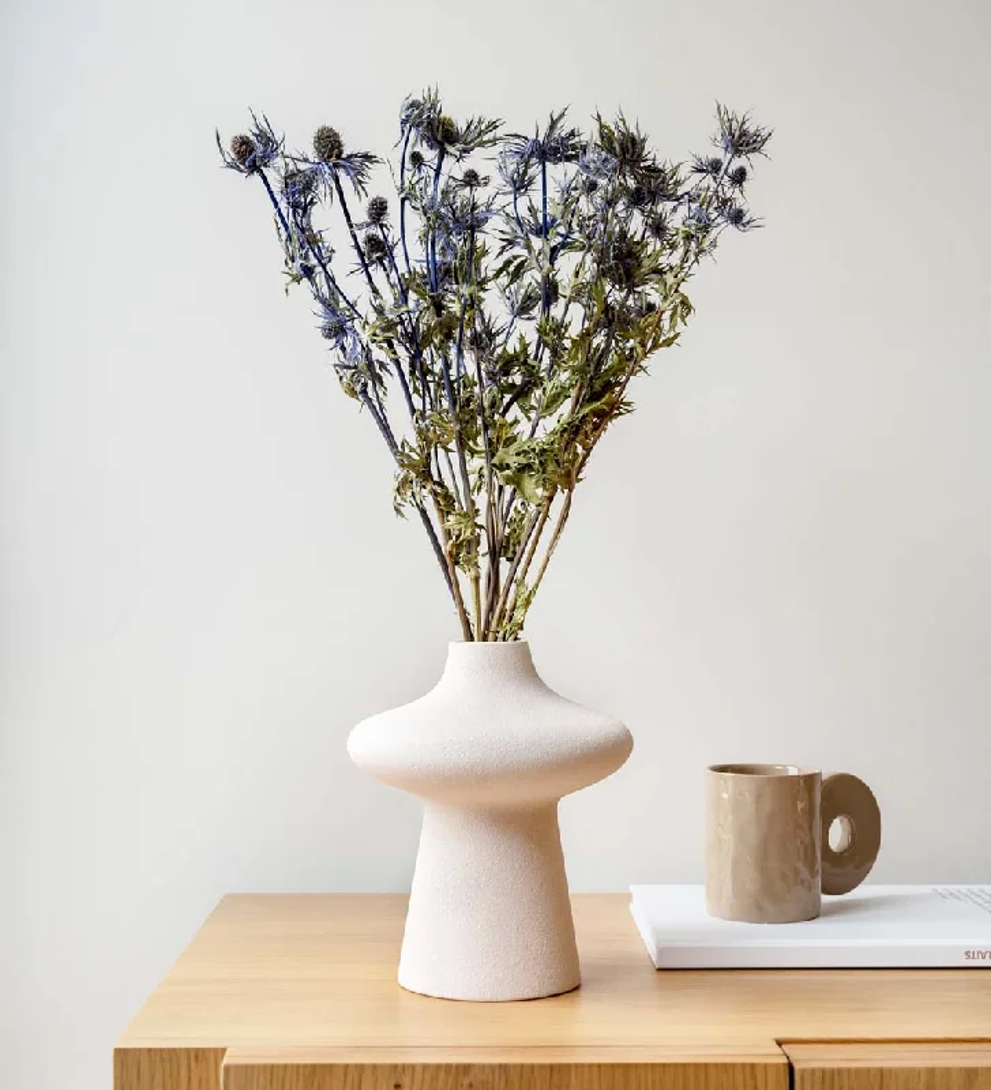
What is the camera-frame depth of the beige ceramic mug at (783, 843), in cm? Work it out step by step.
Edge pixels: (705, 843), (881, 843)
Physical size across the line of sight ≈ 14.4 cm
Size in the image = 881 - 705 = 176 px
Focal length ≈ 1230 px
Depth = focal length * physical size / size in the image = 1230 * 14.4 / 176 = 100.6 cm
